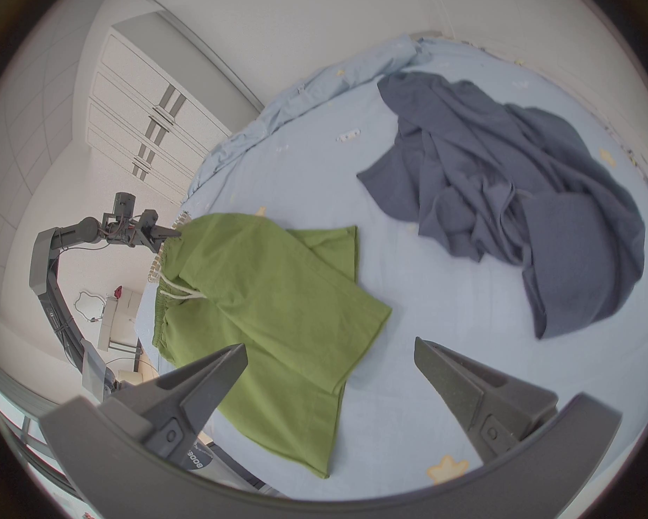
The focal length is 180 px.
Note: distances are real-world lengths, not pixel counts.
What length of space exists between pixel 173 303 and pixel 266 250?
280mm

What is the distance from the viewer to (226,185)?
0.598 metres

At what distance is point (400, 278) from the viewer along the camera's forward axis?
0.162 m

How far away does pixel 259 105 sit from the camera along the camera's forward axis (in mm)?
1310

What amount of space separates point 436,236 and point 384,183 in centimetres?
11.1

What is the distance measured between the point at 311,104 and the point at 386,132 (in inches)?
17.01

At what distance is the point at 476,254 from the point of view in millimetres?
122

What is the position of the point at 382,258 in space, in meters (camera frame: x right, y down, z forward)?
(0.060, -0.001, 0.180)

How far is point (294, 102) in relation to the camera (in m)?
0.535

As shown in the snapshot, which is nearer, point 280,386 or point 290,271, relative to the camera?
point 280,386

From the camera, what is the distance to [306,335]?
0.172 metres

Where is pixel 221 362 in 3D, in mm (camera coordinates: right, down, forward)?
(-43, 44, 64)

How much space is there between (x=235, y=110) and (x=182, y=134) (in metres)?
0.498

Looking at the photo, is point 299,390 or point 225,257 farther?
point 225,257

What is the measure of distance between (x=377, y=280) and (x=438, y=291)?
0.192ft

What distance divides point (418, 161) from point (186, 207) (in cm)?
129.0

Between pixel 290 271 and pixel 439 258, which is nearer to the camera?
pixel 439 258

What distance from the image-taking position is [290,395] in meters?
0.158

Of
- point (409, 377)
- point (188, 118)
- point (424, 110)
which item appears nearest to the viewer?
point (409, 377)

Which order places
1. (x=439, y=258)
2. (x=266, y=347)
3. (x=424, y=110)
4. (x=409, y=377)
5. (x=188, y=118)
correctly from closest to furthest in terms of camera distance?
(x=409, y=377)
(x=439, y=258)
(x=266, y=347)
(x=424, y=110)
(x=188, y=118)

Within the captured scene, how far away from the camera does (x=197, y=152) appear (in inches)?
50.05

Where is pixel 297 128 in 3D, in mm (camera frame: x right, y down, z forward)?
(-84, -405, 485)

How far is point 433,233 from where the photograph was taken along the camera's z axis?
0.134 meters
